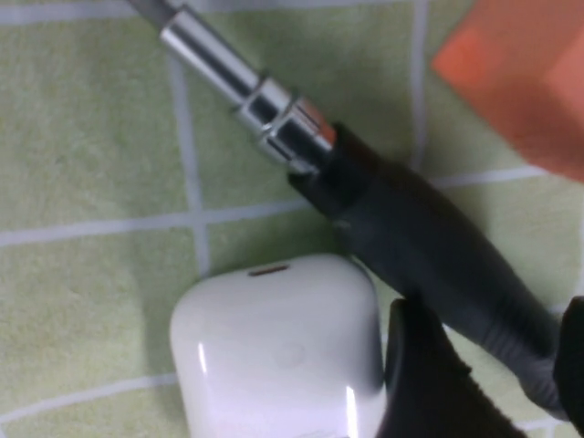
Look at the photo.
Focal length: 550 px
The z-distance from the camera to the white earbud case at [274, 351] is 11 centimetres.
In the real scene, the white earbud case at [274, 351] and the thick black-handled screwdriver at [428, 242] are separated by 4 centimetres, point to point.
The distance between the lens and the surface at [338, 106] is 11 centimetres.
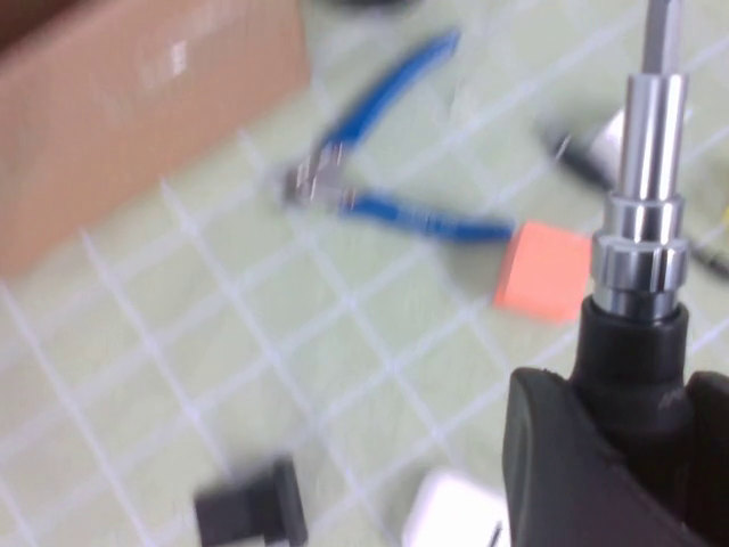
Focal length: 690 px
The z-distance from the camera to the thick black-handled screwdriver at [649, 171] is 10 centimetres.
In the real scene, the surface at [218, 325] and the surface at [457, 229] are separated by 14 centimetres, point to point.
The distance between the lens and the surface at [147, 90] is 29 centimetres.
